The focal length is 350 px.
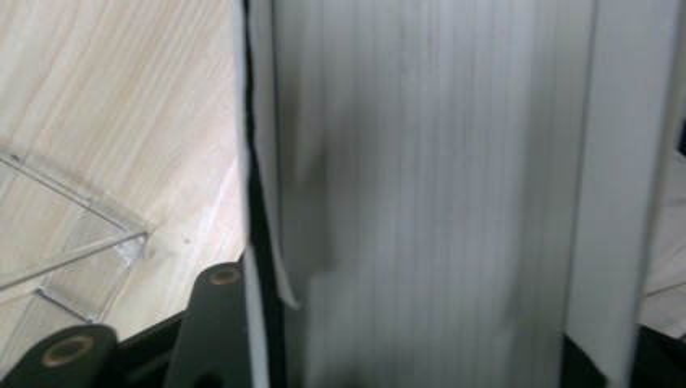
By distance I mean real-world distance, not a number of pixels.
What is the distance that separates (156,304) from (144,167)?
3.94 inches

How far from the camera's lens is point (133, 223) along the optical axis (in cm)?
24.7

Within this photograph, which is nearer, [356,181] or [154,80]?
[356,181]

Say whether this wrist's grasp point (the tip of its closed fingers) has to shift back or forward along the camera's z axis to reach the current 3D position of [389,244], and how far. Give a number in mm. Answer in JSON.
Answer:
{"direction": "back", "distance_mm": 53}

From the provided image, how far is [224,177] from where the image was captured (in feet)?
0.800

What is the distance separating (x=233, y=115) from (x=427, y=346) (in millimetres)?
214

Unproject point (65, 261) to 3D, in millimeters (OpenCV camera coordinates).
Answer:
(-199, 48, 249)

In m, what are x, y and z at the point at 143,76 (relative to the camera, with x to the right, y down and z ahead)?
(-0.135, -0.080, 0.236)

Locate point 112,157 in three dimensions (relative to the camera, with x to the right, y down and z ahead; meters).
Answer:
(-0.160, -0.025, 0.241)

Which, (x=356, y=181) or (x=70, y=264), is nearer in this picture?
(x=356, y=181)

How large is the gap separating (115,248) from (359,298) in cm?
25.1

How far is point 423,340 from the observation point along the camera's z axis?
6.3cm

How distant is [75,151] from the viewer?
0.241 m

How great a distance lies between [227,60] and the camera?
23.5 centimetres

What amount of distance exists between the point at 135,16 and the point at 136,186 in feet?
0.372

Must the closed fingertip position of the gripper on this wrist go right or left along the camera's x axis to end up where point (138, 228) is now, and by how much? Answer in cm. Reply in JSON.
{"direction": "left", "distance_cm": 15.5}

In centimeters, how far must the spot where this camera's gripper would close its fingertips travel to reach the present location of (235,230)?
16.1

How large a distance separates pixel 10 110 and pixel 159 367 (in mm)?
277

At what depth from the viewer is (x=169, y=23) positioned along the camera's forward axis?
23.2 centimetres

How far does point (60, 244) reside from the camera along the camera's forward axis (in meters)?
0.248

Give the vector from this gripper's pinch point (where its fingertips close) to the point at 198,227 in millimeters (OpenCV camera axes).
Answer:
(-112, 16, 134)

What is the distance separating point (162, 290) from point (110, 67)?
0.520 ft

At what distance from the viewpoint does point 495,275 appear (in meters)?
0.061

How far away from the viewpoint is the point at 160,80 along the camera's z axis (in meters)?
0.236
